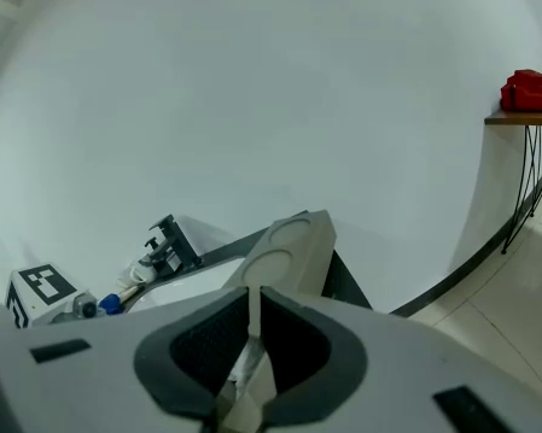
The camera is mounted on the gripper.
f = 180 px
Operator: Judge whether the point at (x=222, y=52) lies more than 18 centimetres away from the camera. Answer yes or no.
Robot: yes
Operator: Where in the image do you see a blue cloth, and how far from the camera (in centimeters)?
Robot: I can't tell, because I don't see any blue cloth.
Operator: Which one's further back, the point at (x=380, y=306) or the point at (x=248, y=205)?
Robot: the point at (x=380, y=306)
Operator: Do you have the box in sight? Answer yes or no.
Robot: yes
